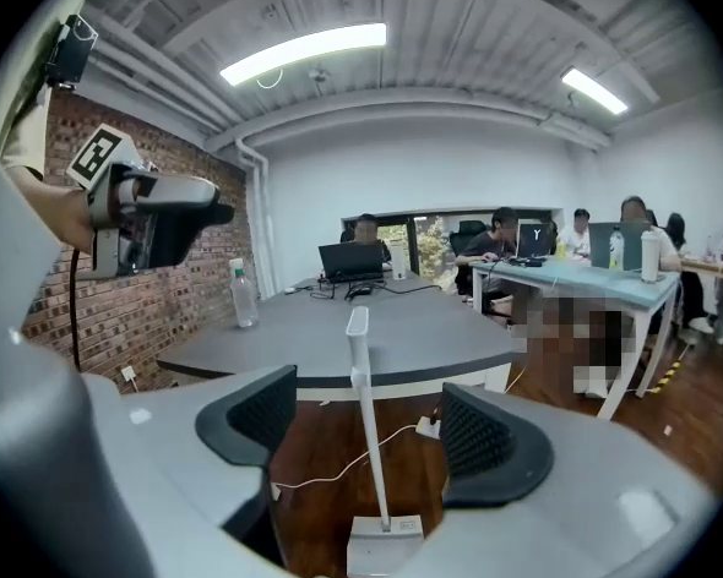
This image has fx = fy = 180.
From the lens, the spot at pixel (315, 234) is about two hundred thirty-three centimetres away.
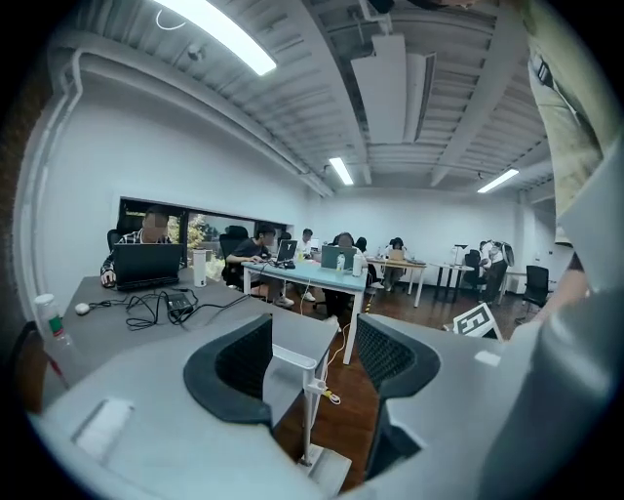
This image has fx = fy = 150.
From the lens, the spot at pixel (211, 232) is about two hundred nine centimetres away.
